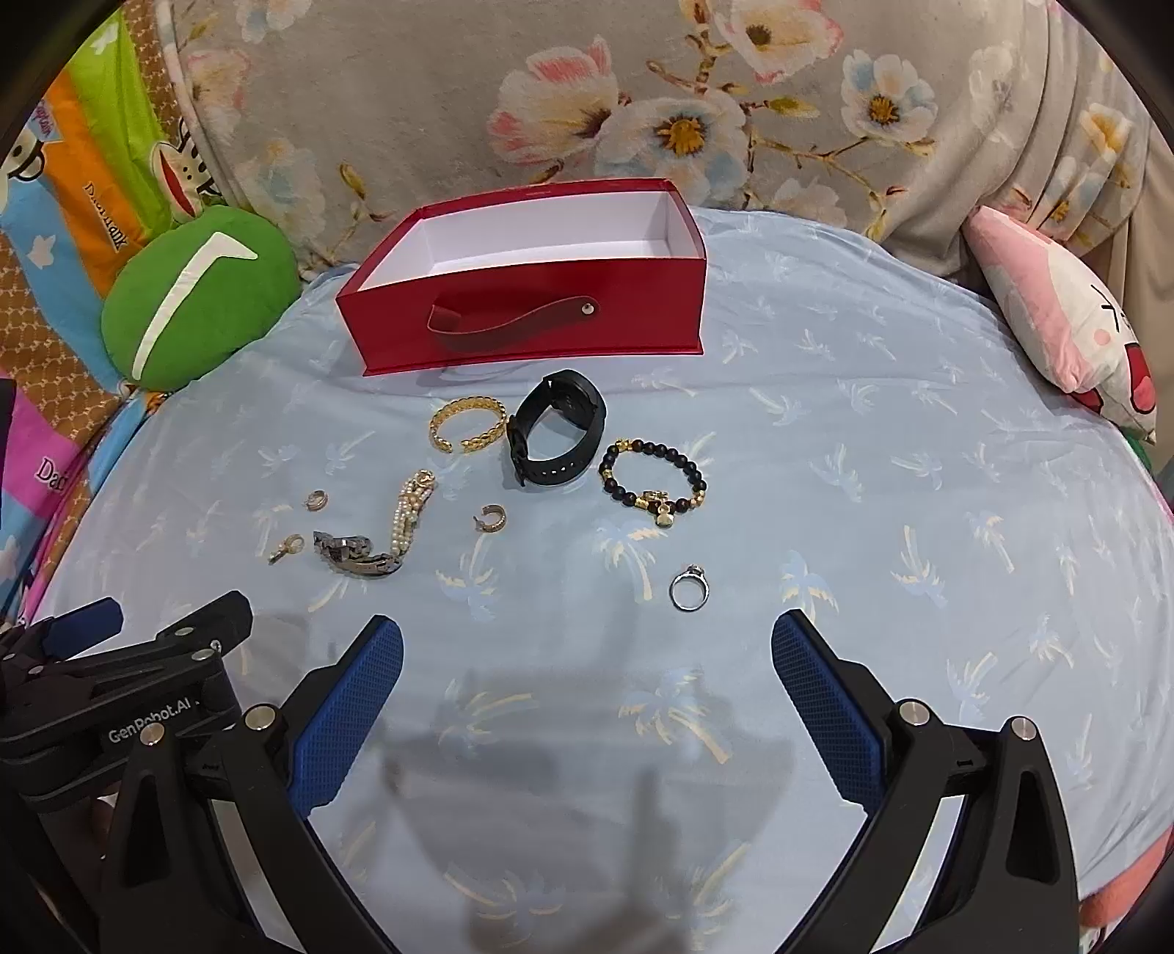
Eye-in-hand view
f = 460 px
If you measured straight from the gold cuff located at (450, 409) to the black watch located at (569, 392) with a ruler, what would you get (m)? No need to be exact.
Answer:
~0.10 m
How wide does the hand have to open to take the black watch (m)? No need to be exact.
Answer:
~0.08 m
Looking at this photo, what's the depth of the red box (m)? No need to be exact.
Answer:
~0.32 m
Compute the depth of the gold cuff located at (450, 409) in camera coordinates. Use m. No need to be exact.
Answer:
~0.34 m
